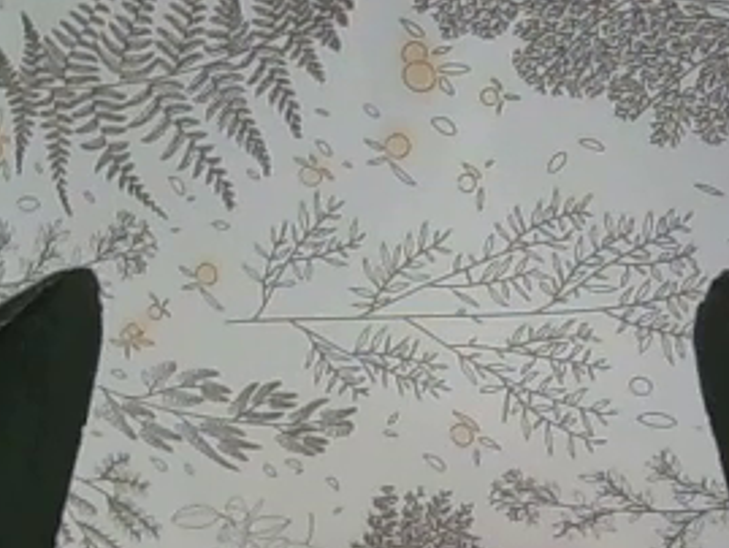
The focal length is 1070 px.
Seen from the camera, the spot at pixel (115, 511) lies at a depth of 42.3cm.
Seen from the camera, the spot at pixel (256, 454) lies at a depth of 39.1cm.
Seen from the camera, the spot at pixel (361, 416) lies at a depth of 37.0cm.
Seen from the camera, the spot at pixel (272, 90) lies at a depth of 36.2cm.
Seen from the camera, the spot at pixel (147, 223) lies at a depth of 39.3cm.
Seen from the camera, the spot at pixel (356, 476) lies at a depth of 37.5cm.
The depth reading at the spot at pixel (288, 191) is 36.6cm.
